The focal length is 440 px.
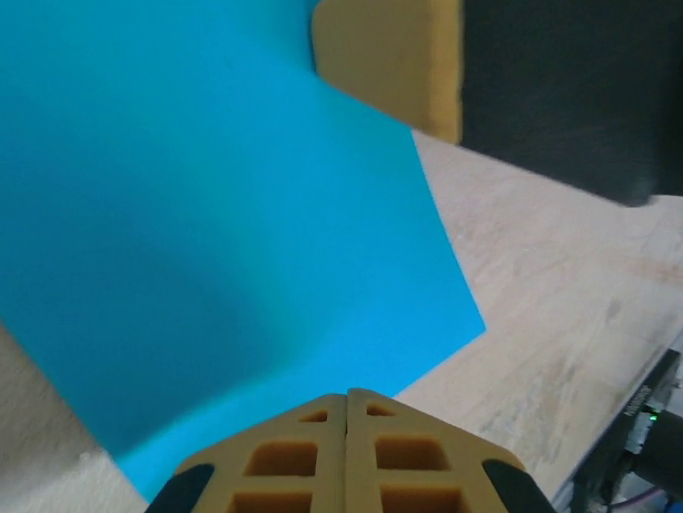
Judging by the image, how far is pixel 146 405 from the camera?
0.09 metres

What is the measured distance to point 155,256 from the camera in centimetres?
8.5

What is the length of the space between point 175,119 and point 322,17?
0.04 m

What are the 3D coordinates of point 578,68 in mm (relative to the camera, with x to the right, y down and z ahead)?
(35, -28, 63)

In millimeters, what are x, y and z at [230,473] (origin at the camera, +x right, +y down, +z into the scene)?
(-16, 31, 62)

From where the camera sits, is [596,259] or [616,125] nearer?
[616,125]

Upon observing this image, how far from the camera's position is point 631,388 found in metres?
0.38

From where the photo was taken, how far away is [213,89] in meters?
0.08

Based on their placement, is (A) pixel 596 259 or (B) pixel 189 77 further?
(A) pixel 596 259

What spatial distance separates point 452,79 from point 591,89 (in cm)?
2.0

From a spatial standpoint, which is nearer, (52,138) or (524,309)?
(52,138)

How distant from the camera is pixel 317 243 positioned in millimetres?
109

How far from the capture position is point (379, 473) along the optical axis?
61mm

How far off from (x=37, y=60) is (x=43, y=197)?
0.069 feet

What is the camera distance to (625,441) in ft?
1.20

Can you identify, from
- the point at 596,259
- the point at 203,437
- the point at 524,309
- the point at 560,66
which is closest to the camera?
the point at 560,66

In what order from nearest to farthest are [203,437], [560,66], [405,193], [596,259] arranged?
[560,66] < [203,437] < [405,193] < [596,259]

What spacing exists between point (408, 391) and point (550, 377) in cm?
12.9

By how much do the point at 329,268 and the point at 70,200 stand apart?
0.06 meters

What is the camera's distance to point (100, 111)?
7.2 centimetres

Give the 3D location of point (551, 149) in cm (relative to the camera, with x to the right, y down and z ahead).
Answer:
(3.4, -1.7, 6.9)

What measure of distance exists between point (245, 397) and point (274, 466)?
3.6cm

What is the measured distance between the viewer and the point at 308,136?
0.10 m
